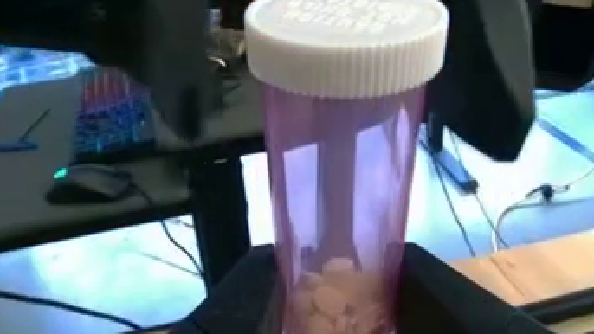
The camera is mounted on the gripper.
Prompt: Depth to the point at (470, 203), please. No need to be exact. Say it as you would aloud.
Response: Two hundred twenty-eight centimetres

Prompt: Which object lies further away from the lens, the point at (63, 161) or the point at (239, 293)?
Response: The point at (63, 161)

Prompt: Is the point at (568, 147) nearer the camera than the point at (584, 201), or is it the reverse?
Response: The point at (584, 201)

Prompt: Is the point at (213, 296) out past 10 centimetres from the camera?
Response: No

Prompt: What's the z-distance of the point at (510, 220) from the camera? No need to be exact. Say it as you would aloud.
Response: Two hundred seventeen centimetres

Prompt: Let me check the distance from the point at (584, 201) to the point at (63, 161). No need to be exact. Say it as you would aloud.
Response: Two hundred five centimetres

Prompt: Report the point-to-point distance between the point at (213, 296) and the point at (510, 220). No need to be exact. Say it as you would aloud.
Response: Two hundred twenty-six centimetres

